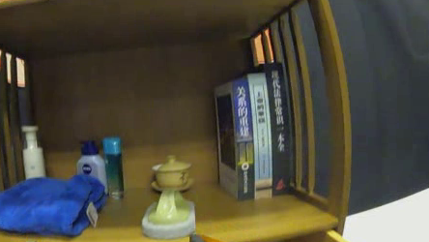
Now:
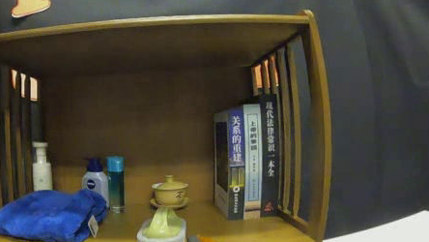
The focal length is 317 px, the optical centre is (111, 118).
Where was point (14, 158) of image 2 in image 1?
[3, 144]
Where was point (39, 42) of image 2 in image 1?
[22, 14]
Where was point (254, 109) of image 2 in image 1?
[259, 79]
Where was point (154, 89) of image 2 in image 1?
[148, 65]
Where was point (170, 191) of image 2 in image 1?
[173, 172]
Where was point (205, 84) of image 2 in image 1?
[202, 58]
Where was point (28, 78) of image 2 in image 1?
[14, 59]
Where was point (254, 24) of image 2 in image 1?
out of view
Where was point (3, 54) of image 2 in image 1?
out of view
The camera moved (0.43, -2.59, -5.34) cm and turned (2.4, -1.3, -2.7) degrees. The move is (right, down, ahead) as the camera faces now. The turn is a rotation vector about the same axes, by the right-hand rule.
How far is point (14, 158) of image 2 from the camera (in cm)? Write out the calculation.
In image 1: (3, 144)
Lens distortion: too large to triangulate
Estimated depth ≈ 65.7 cm
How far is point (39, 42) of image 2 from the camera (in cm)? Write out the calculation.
In image 1: (22, 14)
Lens distortion: too large to triangulate
Estimated depth ≈ 52.8 cm
